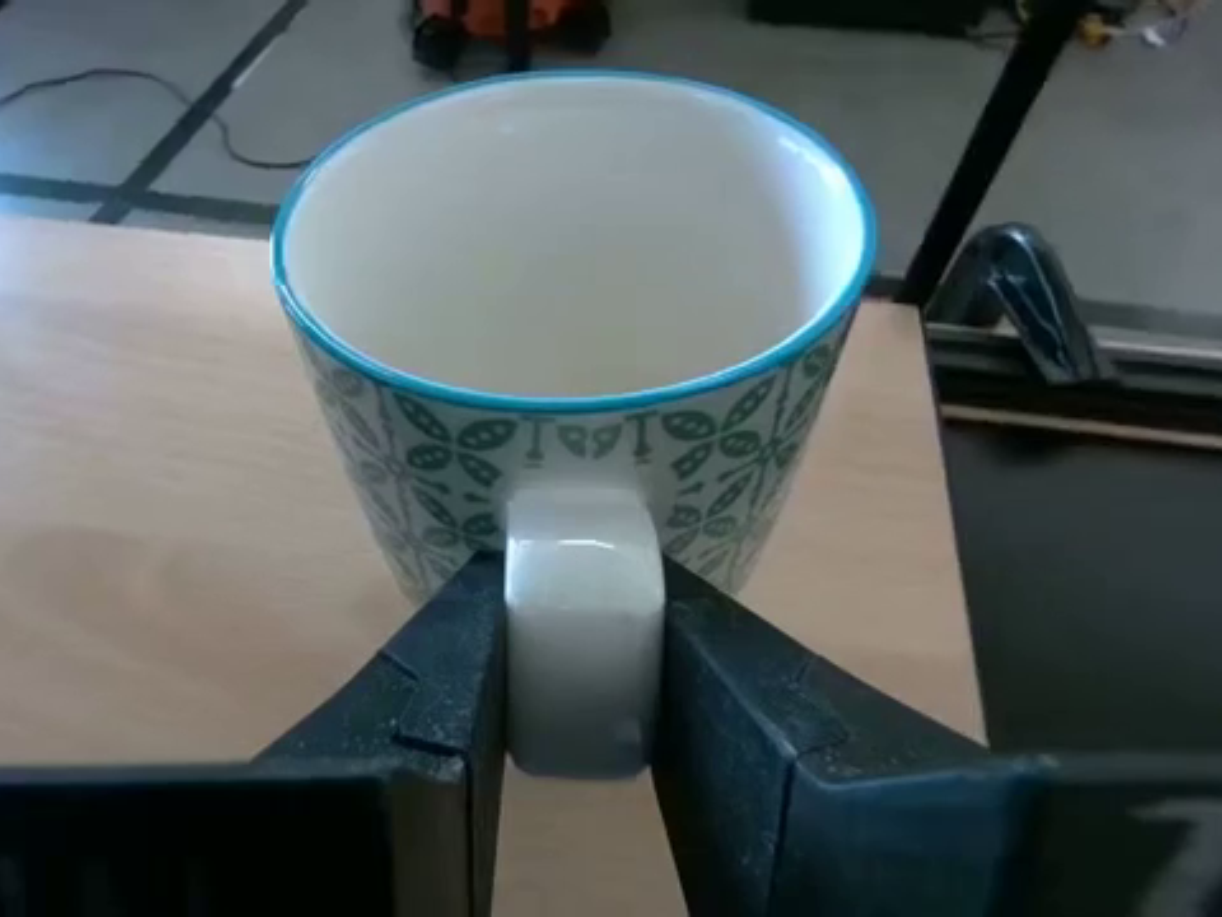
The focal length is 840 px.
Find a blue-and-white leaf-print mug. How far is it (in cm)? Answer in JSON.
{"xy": [574, 245], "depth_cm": 15.8}
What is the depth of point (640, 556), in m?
0.09
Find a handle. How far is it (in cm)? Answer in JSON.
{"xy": [584, 594], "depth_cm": 8.9}
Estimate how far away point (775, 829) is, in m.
0.07
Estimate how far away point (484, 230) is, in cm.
15.4
